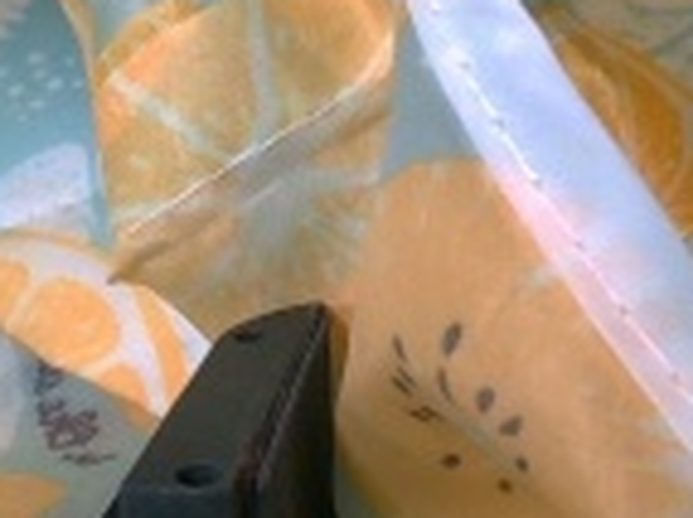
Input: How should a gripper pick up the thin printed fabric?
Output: Pinch a raised fold gently and lift slowly so the fabric doesn't snag or tear.
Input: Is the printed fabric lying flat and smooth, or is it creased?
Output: Creased and folded
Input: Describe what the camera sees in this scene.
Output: Fabric with a fruit print fills the view, showing orange citrus slices and dark seed shapes on a muted blue-green background. A pale stitched strip runs diagonally down the right side. A black gripper part reaches in from the bottom edge.
Input: Judging from the image, how far is the point at 491,84 from point 230,350?
Output: 28 mm
